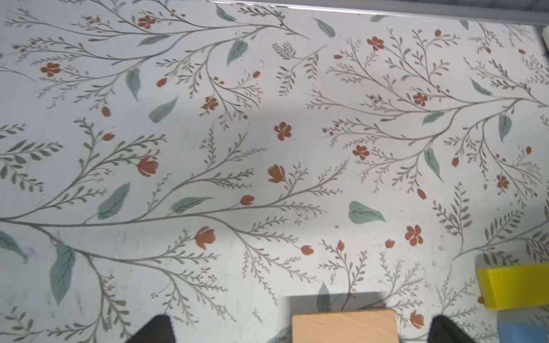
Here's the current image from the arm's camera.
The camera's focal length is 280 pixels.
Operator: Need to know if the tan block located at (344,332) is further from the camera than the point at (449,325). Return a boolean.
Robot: True
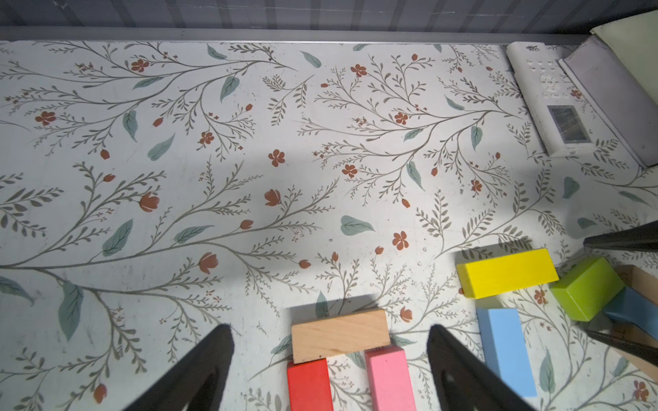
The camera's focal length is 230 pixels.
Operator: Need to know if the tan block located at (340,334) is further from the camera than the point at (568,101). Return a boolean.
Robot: False
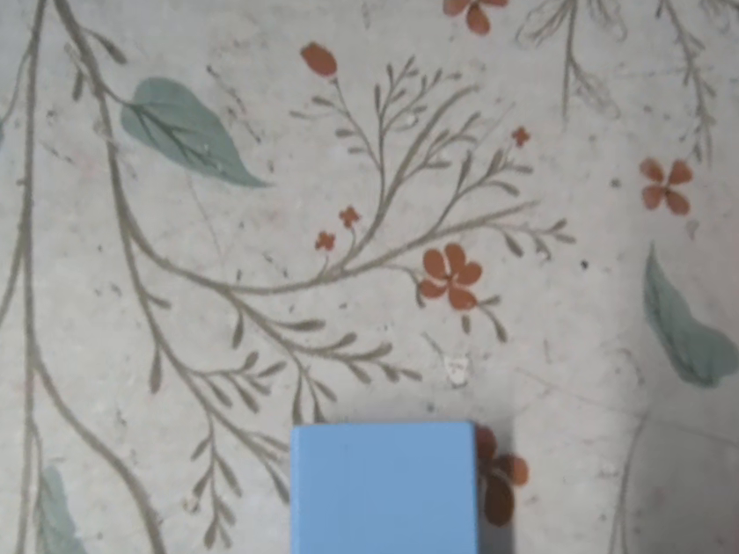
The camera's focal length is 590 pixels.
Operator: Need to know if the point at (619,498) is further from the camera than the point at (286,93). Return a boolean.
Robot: False
